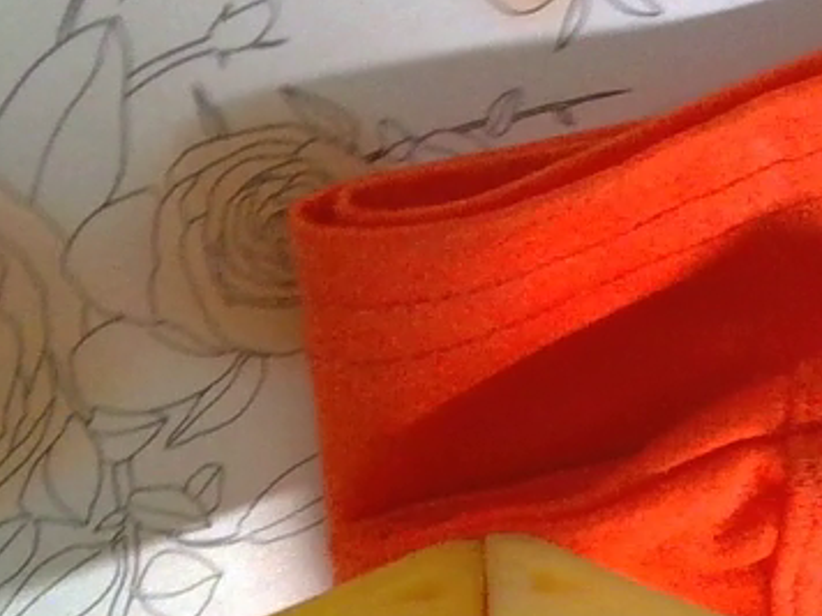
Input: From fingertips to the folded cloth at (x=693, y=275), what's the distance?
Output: 4.2 centimetres
